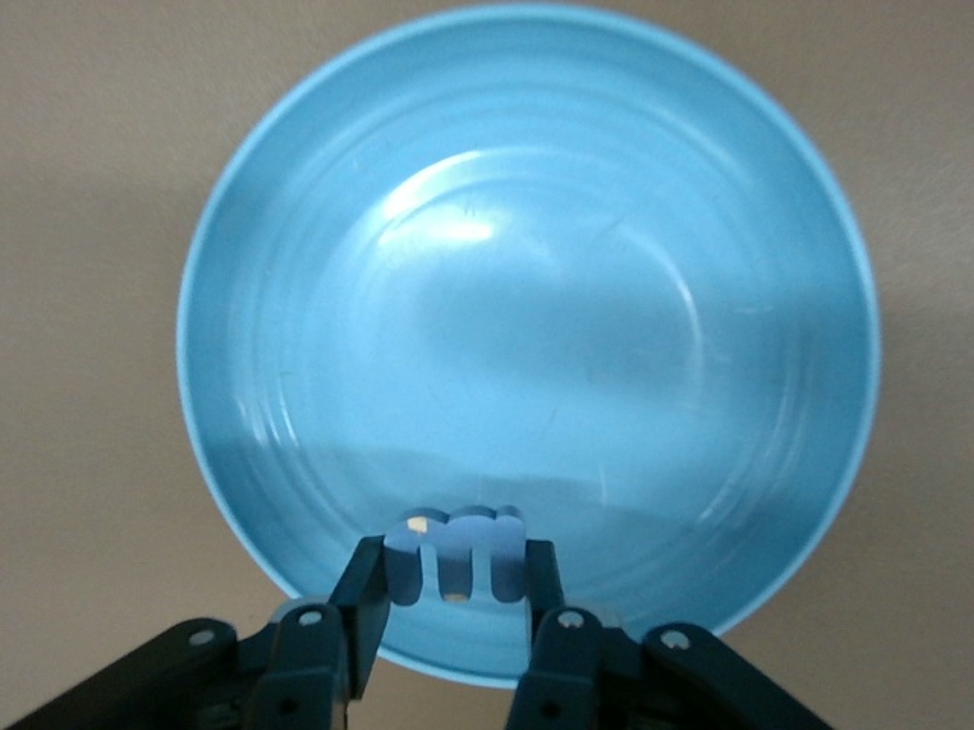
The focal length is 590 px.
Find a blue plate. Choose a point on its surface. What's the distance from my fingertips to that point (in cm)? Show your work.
Where the fingertips would meet: at (454, 594), depth ≈ 16.4 cm
Blue plate: at (525, 262), depth ≈ 18.1 cm
Ahead = object depth - fingertip depth = 18.1 - 16.4 = 1.7 cm
Right of the fingertips ≈ 2.1 cm
Down from the fingertips ≈ -9.6 cm
Total distance = sqrt(ahead^2 + right^2 + down^2) = sqrt(1.7^2 + 2.1^2 + (-9.6)^2) = 10.0 cm
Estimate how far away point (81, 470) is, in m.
0.215
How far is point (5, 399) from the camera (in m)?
0.211
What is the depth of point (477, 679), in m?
0.188
